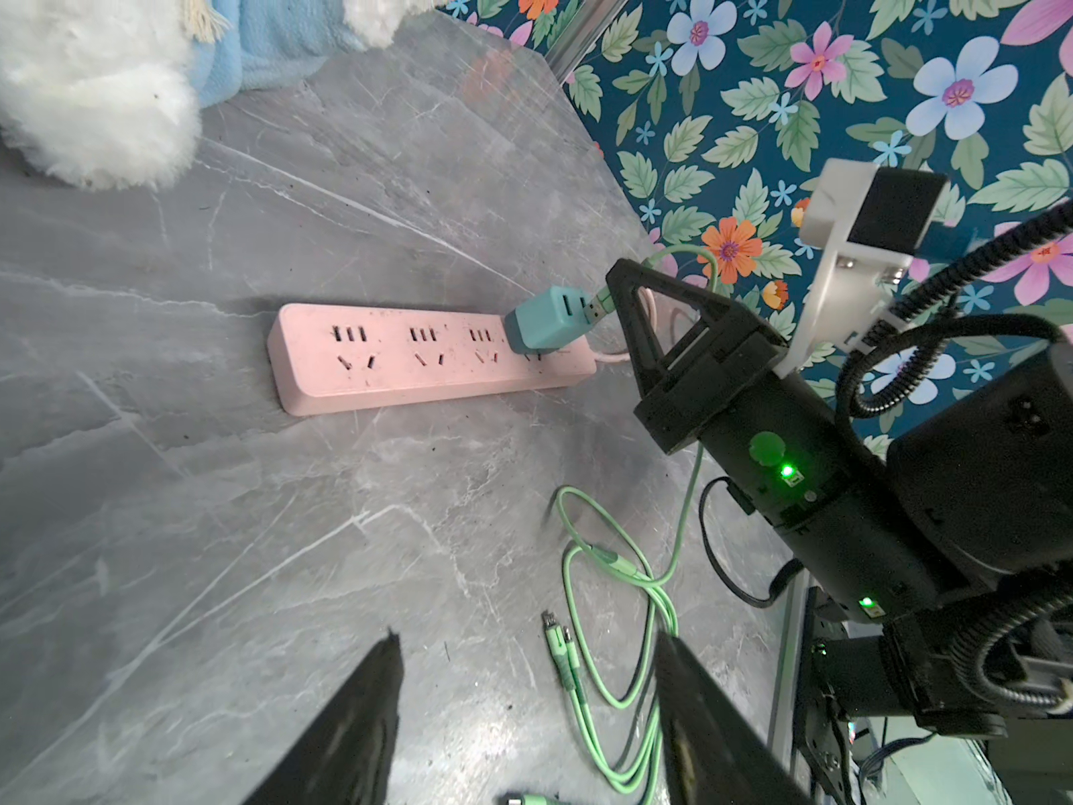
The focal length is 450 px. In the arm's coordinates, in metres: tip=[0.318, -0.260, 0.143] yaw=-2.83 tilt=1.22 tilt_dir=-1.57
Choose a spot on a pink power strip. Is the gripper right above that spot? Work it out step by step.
Pink power strip: pixel (355, 359)
Spot straight below the gripper: (322, 708)
Offset right in the image: about -0.033 m (as if seen from straight overhead; perspective puts the point's pixel right of the landing spot)
Offset up in the image: about 0.130 m
Image right, in the arm's axes = (cos(yaw), sin(yaw)) = (cos(-2.83), sin(-2.83)) = (-0.952, -0.307)
Image up, in the arm's axes = (-sin(yaw), cos(yaw)) = (0.307, -0.952)
Move = offset right * image right + offset up * image up = -0.033 * (-0.952, -0.307) + 0.130 * (0.307, -0.952) = (0.071, -0.114) m
New position = tip + move = (0.318, -0.260) + (0.071, -0.114) = (0.389, -0.374) m
Distance to move = sqrt(0.071^2 + (-0.114)^2) = 0.134 m
Lined up (within 0.02 m)? 0.134 >= 0.02, so no
